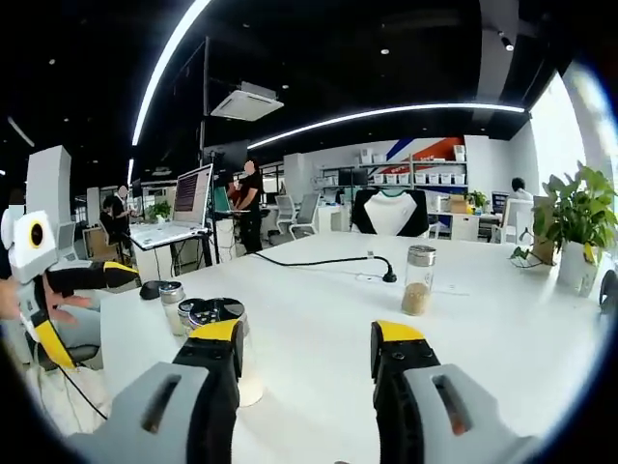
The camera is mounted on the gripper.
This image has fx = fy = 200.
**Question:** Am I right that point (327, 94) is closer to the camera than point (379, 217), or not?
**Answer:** No

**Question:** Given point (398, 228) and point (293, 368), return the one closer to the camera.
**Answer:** point (293, 368)

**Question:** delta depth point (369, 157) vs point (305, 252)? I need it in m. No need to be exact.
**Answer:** 4.10

